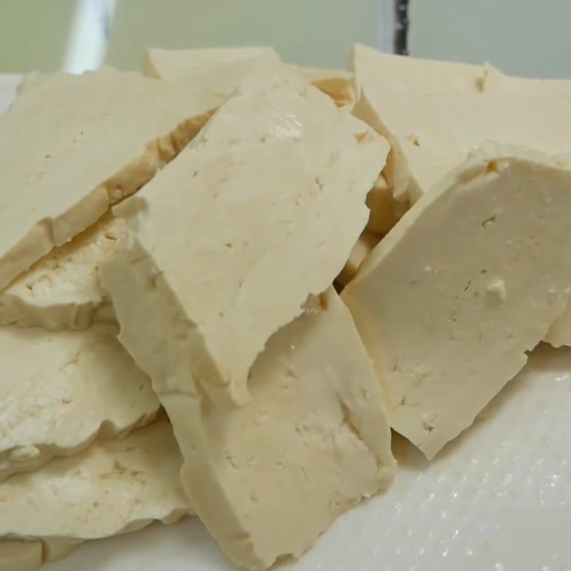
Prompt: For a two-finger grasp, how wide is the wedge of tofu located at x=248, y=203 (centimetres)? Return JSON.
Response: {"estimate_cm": 4.6}

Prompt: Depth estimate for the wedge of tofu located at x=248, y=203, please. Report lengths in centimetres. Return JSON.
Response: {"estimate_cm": 25.9}

